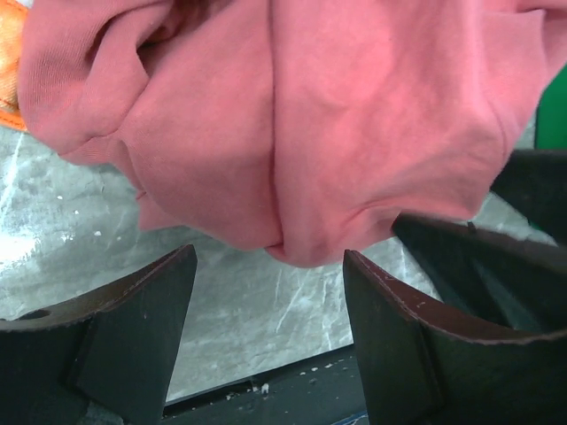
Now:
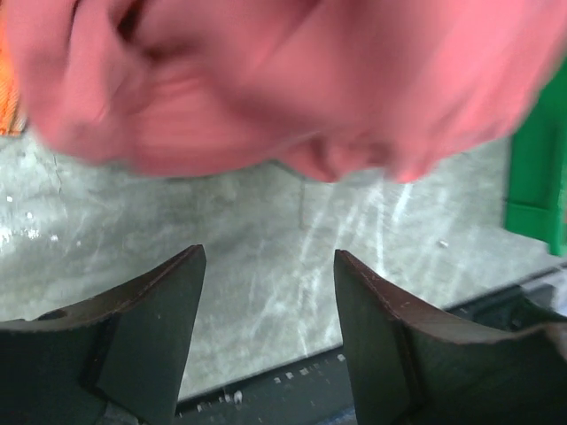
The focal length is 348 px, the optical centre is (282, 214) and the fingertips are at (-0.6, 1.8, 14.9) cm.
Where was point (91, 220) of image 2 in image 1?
[130, 217]
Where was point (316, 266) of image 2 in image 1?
[340, 263]
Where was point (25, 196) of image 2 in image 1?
[73, 194]
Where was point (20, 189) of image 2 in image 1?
[69, 188]
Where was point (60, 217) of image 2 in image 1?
[103, 214]
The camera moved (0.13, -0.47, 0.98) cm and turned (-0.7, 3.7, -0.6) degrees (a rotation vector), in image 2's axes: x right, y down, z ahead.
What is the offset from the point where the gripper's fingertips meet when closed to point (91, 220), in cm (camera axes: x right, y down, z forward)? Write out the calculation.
In image 1: (130, 217)
Lens distortion: small, but there's too little parallax to triangulate reliably
Depth by eye ~ 18.0 cm
Right of the camera = (x - centre x) * depth / focal length = (91 - 282) * 18.0 / 348 = -9.9 cm
Down from the camera = (y - centre y) * depth / focal length = (220 - 214) * 18.0 / 348 = 0.3 cm
From the fingertips = (right, down, depth) - fingertips = (-9.9, 0.3, 18.0) - (-0.6, 1.8, 14.9) = (-9.3, -1.5, 3.1) cm
Between the fingers? no
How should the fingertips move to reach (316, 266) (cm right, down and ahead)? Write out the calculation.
In image 1: (340, 263)
Lens distortion: small
Corrected for the turn = (340, 263) rotated by (0.7, -3.7, 0.6) degrees = (317, 259)
Shift in y = 259 - 266 = -7 px, too small to triangulate
Depth by eye ~ 26.5 cm
Right of the camera = (x - centre x) * depth / focal length = (316 - 282) * 26.5 / 348 = 2.6 cm
Down from the camera = (y - centre y) * depth / focal length = (266 - 214) * 26.5 / 348 = 4.0 cm
From the fingertips = (right, down, depth) - fingertips = (2.6, 4.0, 26.5) - (-0.6, 1.8, 14.9) = (3.2, 2.2, 11.6) cm
Between the fingers? no
